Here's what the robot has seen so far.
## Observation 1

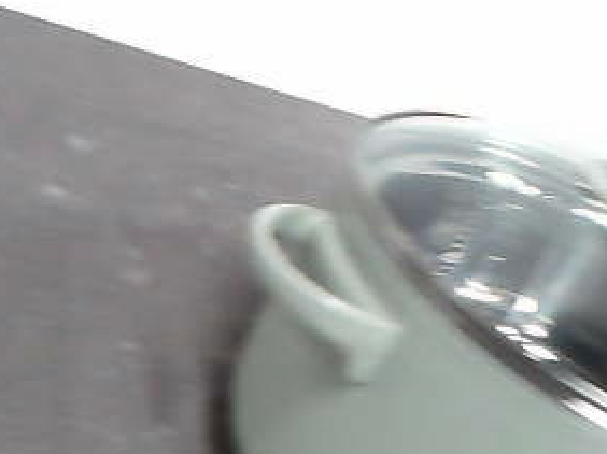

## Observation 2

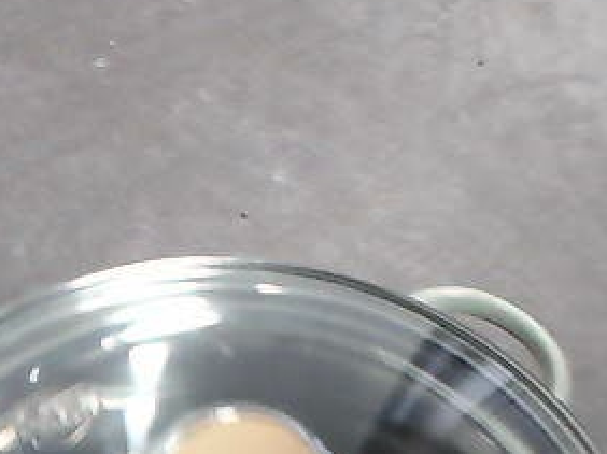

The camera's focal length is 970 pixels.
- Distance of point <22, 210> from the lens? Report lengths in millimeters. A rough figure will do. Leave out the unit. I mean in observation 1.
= 519
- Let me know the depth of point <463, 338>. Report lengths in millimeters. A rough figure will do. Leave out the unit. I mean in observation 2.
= 337
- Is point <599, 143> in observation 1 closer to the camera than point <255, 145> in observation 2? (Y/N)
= N.
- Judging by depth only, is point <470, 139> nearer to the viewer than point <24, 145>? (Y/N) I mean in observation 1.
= Y.
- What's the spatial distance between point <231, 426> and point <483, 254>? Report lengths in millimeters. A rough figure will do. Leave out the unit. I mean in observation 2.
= 345
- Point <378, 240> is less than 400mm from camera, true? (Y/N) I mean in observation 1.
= Y.
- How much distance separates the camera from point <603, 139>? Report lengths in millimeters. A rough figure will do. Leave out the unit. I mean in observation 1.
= 953
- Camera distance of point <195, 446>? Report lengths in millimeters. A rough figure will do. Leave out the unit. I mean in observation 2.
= 232
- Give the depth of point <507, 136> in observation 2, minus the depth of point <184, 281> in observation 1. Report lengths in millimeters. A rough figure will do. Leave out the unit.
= 117
